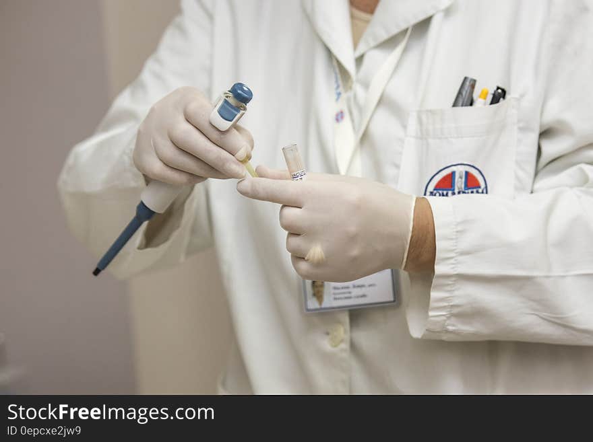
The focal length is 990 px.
Between the spot at (190, 74) and the lab coat cuff at (443, 269), the one that comes first in depth is the lab coat cuff at (443, 269).
In camera coordinates, the clear plastic vial has a depth of 0.94 metres.
Of the two, the white lanyard and the white latex glove at (338, 223), the farther is the white lanyard.
In this image, the depth of the micropipette is roughly 1.02 metres.
Between the spot at (237, 142) and the spot at (18, 177), the one lying at greater depth is the spot at (18, 177).
A string stretched from the white lanyard at (343, 114) to the micropipette at (170, 192) would measure 0.21 metres.
